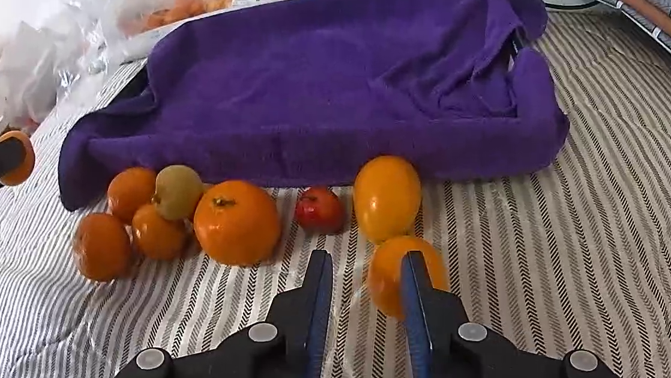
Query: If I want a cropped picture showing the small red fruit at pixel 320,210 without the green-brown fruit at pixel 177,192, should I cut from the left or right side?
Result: left
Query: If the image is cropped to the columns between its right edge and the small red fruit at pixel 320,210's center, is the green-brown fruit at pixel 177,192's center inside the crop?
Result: no
